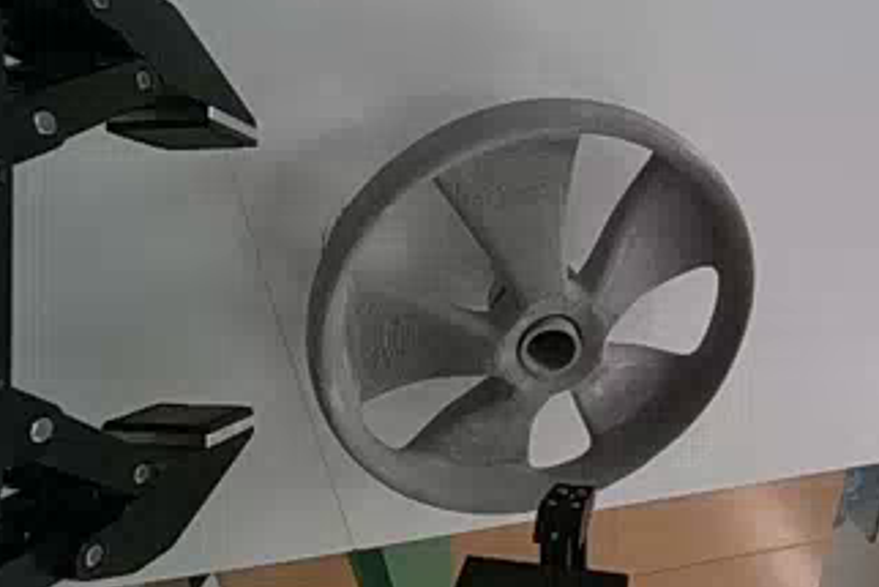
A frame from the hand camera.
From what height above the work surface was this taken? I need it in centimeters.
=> around 41.1 cm
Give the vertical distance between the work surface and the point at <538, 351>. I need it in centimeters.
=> around 11.0 cm
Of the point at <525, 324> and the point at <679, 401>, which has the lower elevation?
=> the point at <679, 401>
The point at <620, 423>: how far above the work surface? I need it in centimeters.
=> around 7.4 cm
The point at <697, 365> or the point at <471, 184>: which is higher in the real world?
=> the point at <471, 184>
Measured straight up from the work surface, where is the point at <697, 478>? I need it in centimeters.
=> around 0.0 cm
